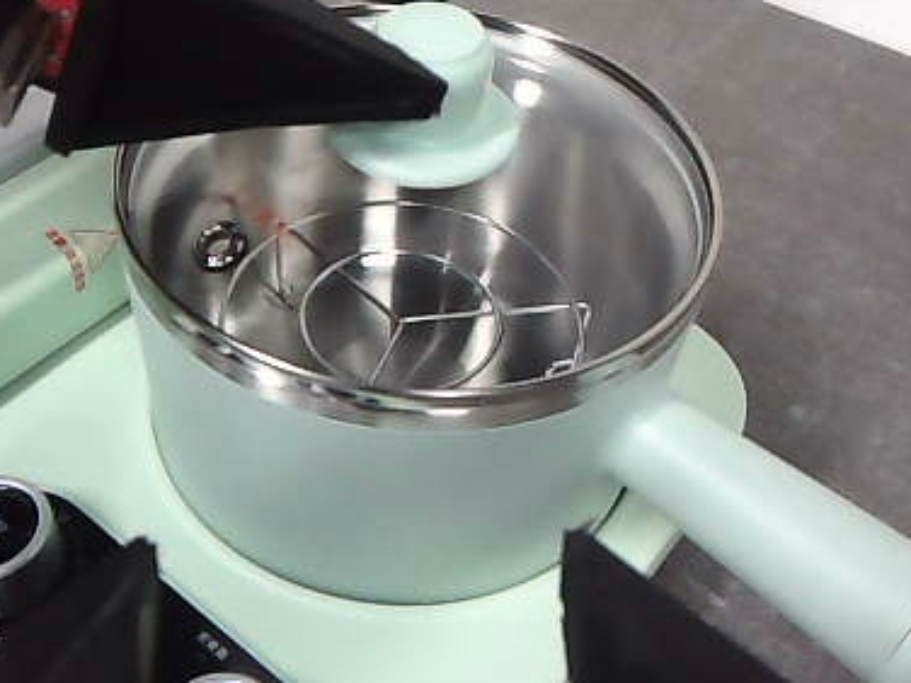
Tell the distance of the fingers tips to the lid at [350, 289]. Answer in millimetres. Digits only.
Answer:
214
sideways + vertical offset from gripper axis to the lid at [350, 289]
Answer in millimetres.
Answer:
left 2, down 43
